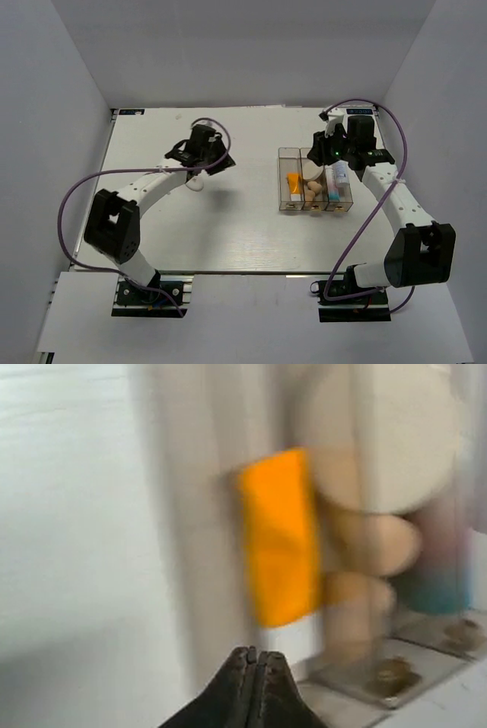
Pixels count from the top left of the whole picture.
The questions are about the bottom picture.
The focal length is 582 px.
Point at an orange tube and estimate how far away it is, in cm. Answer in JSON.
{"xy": [278, 534], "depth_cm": 29.5}
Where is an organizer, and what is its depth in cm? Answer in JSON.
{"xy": [165, 460], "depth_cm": 27.2}
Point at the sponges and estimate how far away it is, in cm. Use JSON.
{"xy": [368, 571], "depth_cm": 33.6}
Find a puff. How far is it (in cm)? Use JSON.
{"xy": [387, 422], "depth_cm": 30.5}
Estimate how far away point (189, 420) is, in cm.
27.7
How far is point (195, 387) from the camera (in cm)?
27.6
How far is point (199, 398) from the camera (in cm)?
27.9
